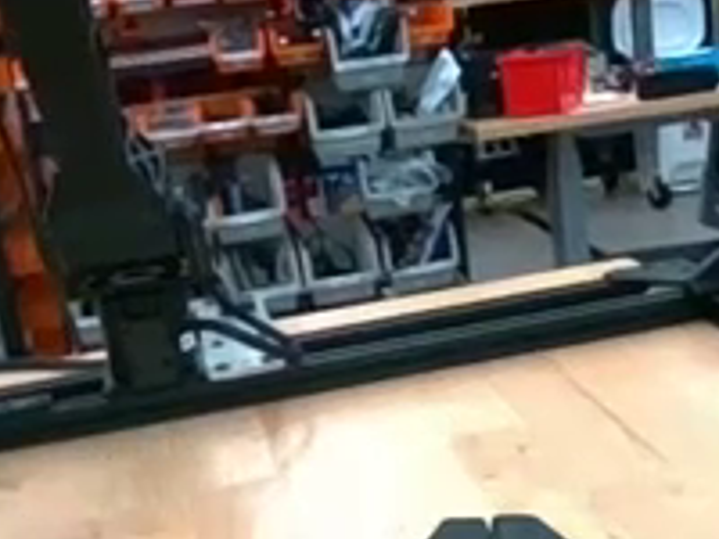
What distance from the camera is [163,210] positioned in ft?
2.243

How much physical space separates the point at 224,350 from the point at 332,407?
9.6cm

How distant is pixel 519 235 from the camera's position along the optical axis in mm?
3549

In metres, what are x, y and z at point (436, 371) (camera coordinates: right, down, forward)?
(0.049, 0.066, 0.729)

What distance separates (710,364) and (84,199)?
375mm

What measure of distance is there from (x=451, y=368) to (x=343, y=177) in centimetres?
153.2

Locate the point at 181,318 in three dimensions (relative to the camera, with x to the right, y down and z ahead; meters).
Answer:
(-0.111, 0.031, 0.729)

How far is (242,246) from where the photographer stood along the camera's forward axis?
224.3 cm

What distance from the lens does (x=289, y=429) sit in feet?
2.194

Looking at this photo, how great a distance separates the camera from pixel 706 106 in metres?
2.284

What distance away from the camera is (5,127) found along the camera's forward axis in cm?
245.4

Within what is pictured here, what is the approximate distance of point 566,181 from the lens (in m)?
2.579

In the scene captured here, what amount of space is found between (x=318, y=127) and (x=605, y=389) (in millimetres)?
1590

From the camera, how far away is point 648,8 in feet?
12.349

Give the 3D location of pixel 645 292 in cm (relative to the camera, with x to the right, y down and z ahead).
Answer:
(19.1, 1.7, 77.2)

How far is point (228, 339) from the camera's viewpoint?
0.762 meters
